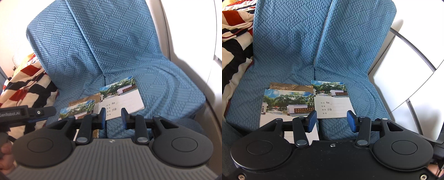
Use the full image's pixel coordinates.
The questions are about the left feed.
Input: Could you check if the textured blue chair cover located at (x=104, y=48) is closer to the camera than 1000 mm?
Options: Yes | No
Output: Yes
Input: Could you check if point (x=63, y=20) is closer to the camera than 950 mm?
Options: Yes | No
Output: Yes
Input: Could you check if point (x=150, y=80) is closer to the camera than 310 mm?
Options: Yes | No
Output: No
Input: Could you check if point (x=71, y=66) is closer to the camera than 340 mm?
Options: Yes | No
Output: No
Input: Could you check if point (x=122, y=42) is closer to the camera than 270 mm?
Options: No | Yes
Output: No
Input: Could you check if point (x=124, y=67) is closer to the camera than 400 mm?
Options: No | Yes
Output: No
